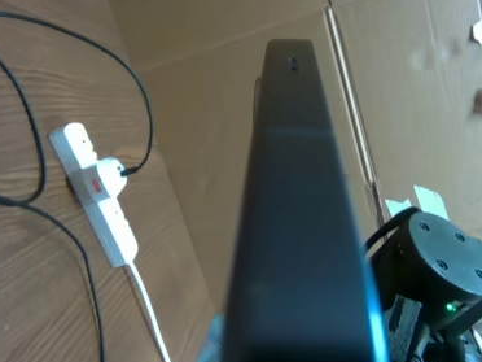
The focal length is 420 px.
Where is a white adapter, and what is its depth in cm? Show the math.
Position in the image: (97, 181)
Opposite edges: (71, 124), (135, 253)
Apparent size = sqrt((135 - 71)^2 + (253 - 124)^2) = 144 px
Real size ≈ 20.0 cm
Depth = focal length * real size / apparent size = 420 * 20.0 / 144 = 58.3 cm
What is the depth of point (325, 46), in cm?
86.3
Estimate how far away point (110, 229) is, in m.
0.581
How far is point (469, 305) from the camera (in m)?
0.222
